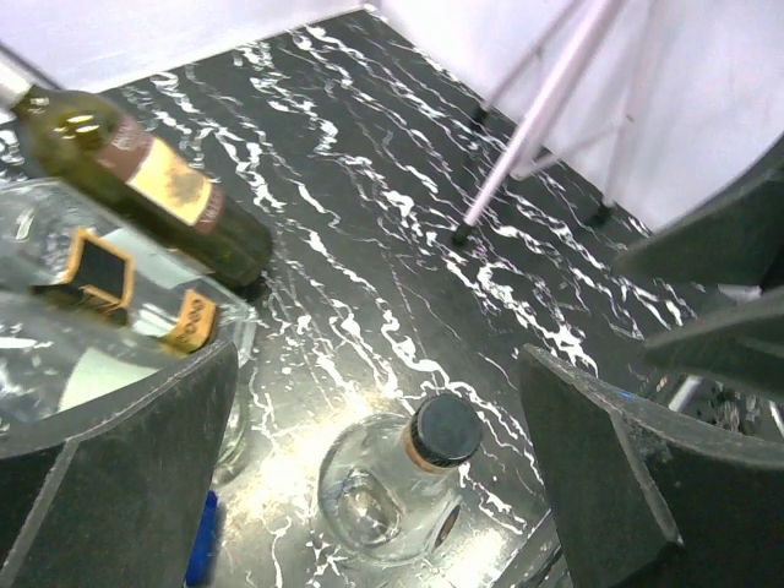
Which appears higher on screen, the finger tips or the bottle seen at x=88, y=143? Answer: The bottle seen at x=88, y=143 is higher in the photo.
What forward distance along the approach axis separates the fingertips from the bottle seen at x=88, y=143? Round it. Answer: Looks like 0.22 m.
